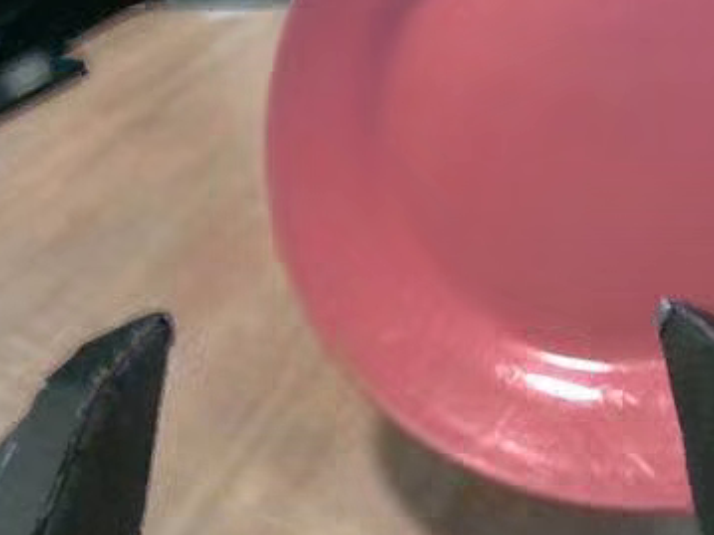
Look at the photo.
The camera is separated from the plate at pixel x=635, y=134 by 200 mm.
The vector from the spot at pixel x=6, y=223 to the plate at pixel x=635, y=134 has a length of 386 mm.
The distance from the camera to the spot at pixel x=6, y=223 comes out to 471 mm.
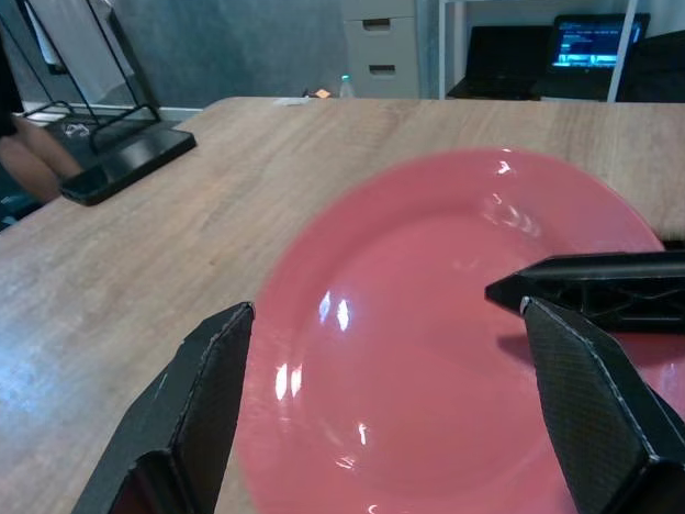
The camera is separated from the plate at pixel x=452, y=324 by 206 mm.
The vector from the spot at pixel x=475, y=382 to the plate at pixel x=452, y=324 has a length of 30 mm.
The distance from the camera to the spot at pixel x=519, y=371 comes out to 182 mm.
